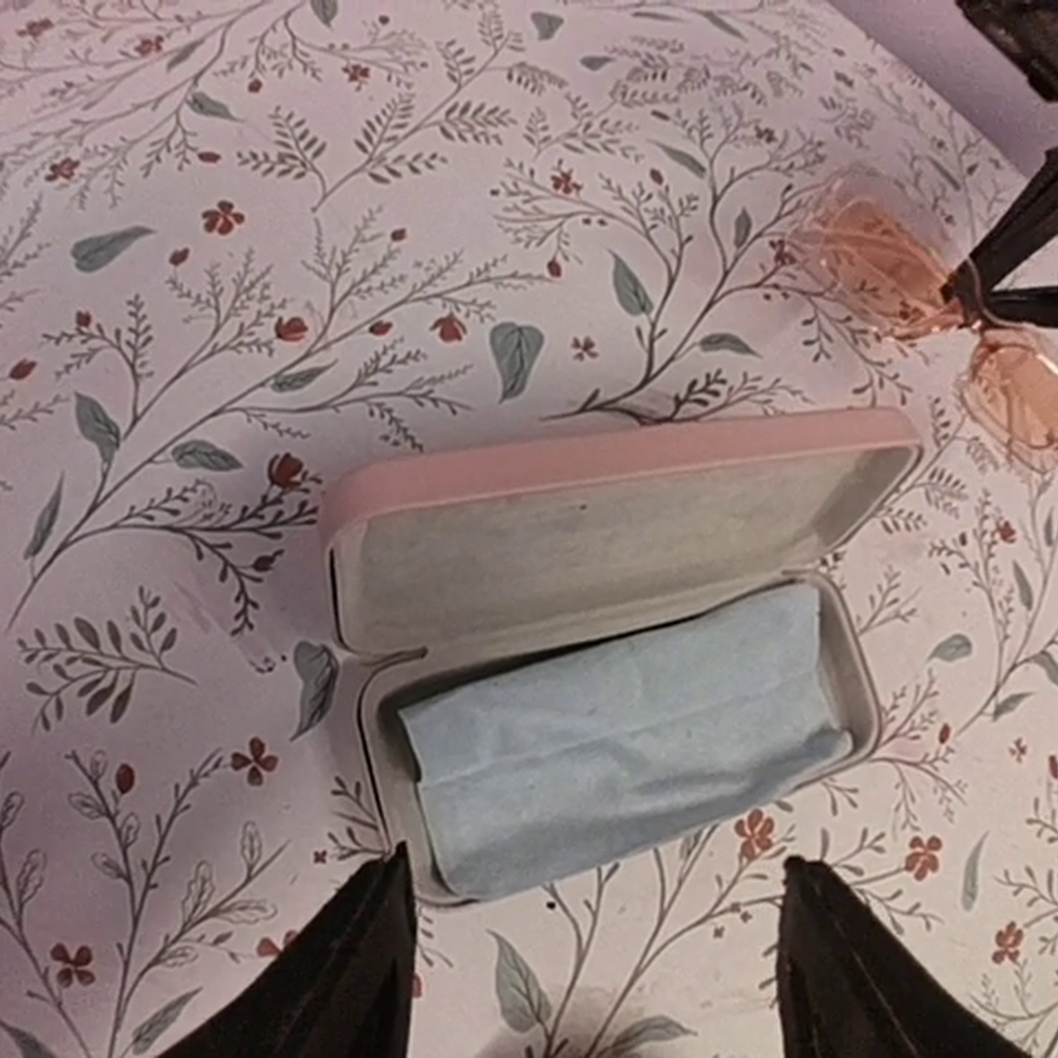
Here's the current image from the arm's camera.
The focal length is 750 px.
Input: What's the grasp width for the light-blue cloth in mm? Return JSON.
Output: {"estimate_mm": 59}
